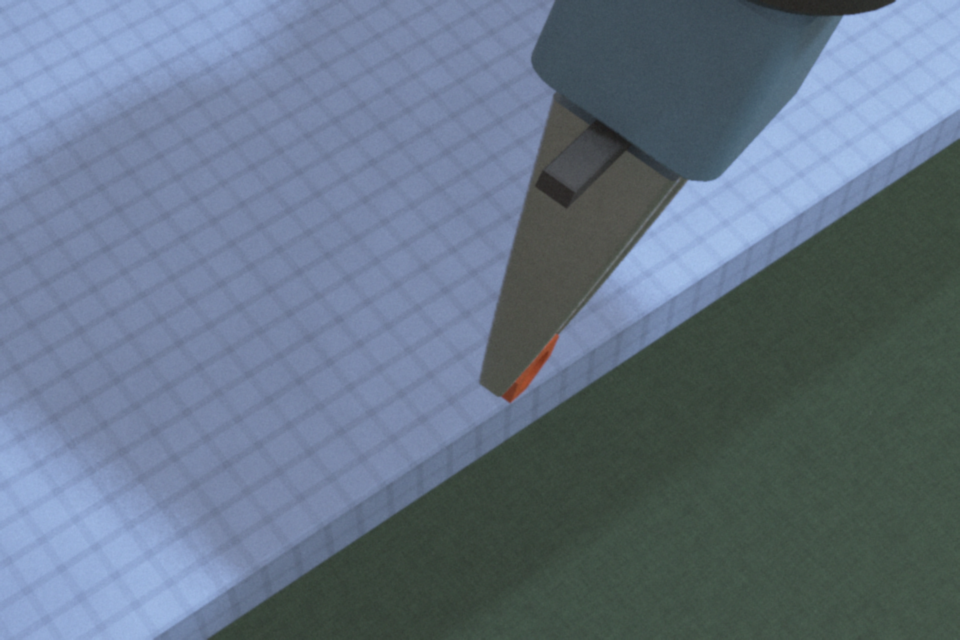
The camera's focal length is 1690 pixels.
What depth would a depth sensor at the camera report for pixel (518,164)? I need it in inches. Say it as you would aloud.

Twenty-seven inches.

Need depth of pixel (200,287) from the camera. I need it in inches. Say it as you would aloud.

Twenty-five inches.

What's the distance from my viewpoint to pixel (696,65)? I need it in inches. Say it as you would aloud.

Thirteen inches.

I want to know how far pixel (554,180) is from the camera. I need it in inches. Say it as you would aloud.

Thirteen inches.

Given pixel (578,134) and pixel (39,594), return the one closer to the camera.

Pixel (578,134).

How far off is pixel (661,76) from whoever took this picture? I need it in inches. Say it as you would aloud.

Thirteen inches.

